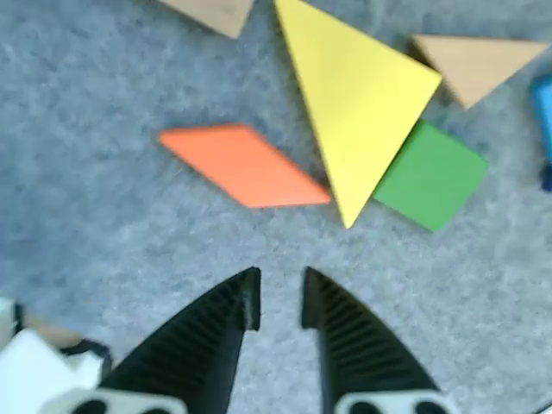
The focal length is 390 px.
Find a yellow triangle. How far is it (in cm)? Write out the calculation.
Position in the image: (366, 92)
Opposite edges: (310, 114), (438, 74)
Apparent size = √((438 − 310)² + (114 − 74)²) = 134 px
True size ≈ 4.8 cm
Distance = focal length × true size / apparent size = 390 × 4.8 / 134 = 14.0 cm
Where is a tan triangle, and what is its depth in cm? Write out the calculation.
Position in the image: (474, 65)
Opposite edges: (477, 102), (481, 39)
Apparent size = √((481 − 477)² + (102 − 39)²) = 63 px
True size ≈ 2.2 cm
Distance = focal length × true size / apparent size = 390 × 2.2 / 63 = 13.6 cm
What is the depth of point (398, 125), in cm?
14.9
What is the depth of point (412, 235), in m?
0.18
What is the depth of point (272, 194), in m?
0.16
